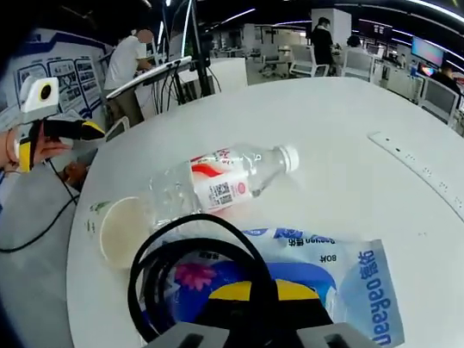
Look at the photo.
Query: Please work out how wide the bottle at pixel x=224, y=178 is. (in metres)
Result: 0.054 metres wide.
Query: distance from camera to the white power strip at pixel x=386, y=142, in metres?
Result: About 0.273 metres.
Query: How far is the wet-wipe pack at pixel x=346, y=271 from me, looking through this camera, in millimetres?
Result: Its depth is about 132 millimetres.
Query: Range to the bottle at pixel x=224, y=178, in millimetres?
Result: Around 161 millimetres.
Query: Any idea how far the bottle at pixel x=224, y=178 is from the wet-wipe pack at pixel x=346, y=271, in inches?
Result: Straight line: 5.3 inches.
